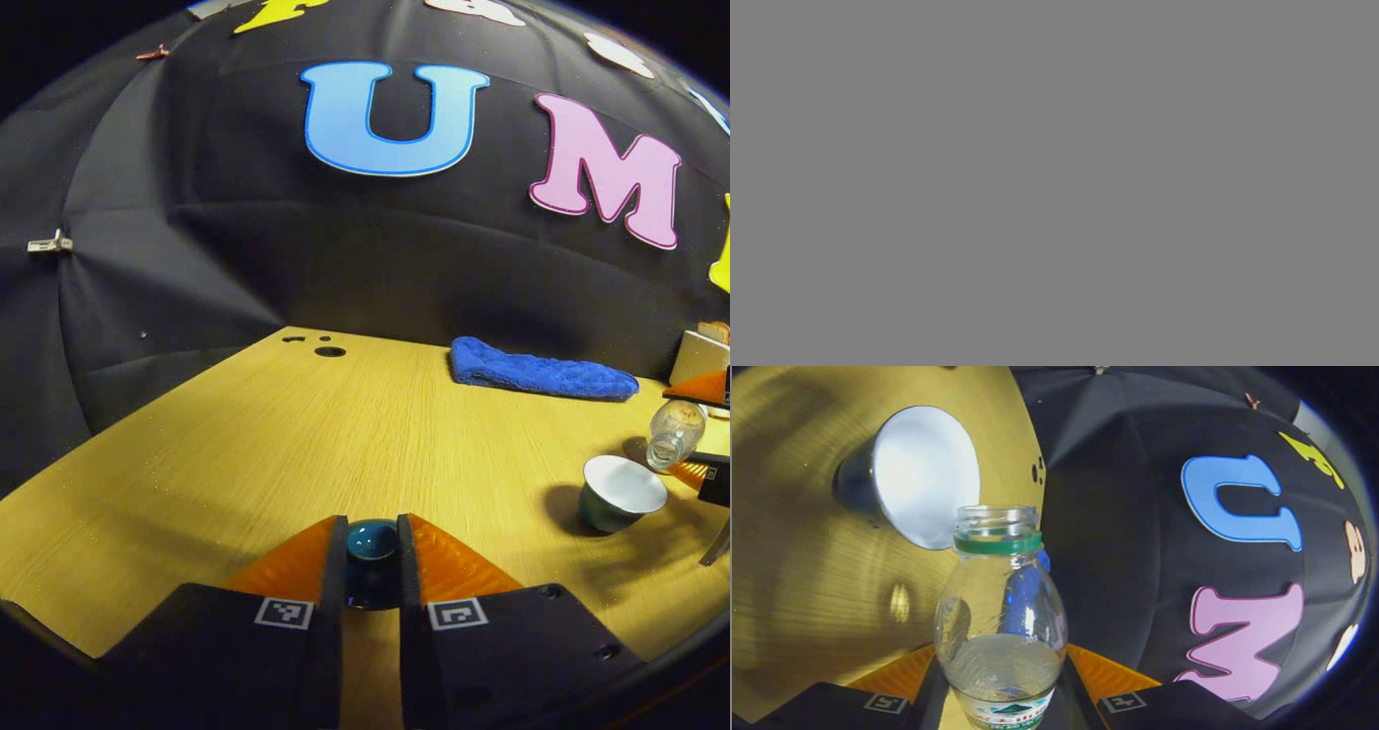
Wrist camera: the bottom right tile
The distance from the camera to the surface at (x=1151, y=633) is 0.443 m.
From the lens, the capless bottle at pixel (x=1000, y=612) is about 0.089 m away.
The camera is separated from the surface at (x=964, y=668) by 0.089 m.
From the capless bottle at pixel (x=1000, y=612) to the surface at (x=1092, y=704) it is 0.055 m.
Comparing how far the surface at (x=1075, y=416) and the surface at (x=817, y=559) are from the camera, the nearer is the surface at (x=817, y=559).
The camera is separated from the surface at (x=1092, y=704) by 0.075 m.
